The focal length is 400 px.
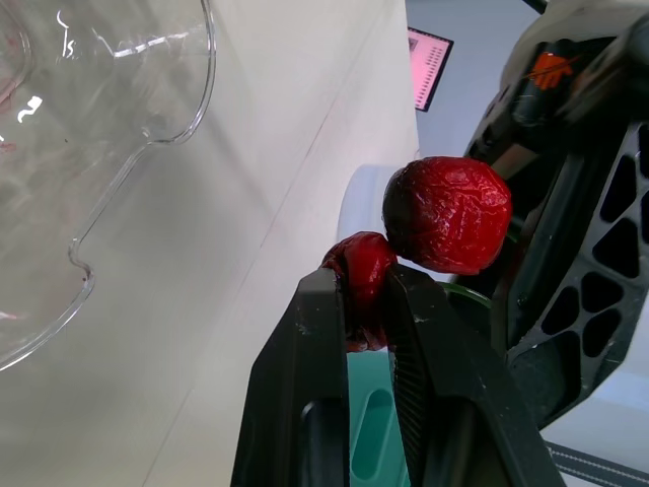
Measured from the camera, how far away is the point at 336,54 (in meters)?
0.404

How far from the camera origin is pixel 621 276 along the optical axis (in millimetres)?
89

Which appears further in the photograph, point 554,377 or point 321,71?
point 321,71

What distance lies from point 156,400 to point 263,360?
0.218m

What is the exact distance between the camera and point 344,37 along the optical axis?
0.415 m

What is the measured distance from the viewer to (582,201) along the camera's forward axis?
3.68 inches

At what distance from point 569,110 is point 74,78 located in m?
0.193

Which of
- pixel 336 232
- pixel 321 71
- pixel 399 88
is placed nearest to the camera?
pixel 321 71

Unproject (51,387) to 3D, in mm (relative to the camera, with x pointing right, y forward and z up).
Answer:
(-128, 184, -66)

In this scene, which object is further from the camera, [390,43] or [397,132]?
[397,132]

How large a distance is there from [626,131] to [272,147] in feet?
0.871

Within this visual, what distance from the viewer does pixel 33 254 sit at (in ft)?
0.558

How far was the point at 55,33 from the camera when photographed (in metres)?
0.165

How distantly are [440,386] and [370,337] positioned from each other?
37 millimetres

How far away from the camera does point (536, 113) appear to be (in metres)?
0.103

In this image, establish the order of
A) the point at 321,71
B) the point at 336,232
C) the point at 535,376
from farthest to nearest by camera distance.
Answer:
the point at 336,232 > the point at 321,71 > the point at 535,376

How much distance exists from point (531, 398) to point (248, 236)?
253mm

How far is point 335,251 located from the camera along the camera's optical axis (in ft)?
0.351

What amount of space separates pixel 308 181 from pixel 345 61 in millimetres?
144

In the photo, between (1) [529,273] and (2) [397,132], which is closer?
(1) [529,273]

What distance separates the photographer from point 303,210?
39.4cm

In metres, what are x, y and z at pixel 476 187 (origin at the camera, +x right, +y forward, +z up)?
(0.033, 0.087, 0.013)

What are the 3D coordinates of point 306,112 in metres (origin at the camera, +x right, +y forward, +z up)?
(-0.018, 0.367, 0.123)
